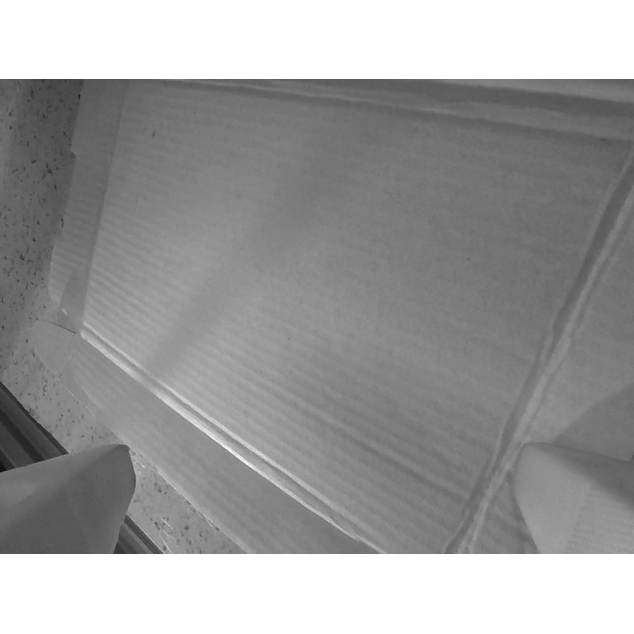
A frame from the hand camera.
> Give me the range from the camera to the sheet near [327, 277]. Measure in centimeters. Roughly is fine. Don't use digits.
Twelve centimetres.
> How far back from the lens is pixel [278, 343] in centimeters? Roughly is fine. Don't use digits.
Thirteen centimetres.
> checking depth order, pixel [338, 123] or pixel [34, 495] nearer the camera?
Pixel [34, 495].
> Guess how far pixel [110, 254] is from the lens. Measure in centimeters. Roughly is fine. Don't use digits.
Eighteen centimetres.
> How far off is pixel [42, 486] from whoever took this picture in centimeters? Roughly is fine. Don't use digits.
Seven centimetres.
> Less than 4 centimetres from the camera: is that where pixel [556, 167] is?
No.
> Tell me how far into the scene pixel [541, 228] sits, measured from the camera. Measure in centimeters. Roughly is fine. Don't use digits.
Nine centimetres.
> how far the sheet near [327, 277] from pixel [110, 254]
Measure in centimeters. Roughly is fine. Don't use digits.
Twelve centimetres.
